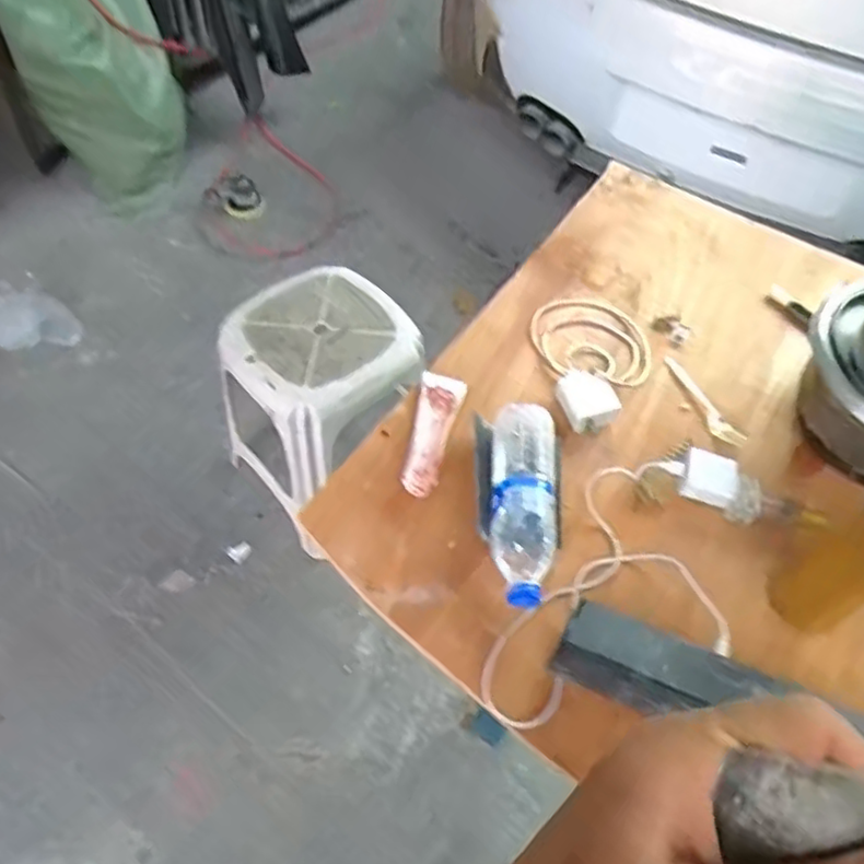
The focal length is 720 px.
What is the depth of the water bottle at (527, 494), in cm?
71.8
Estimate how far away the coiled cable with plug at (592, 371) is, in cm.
85.9
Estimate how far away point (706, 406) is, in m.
0.843
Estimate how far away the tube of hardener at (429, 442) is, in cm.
78.4
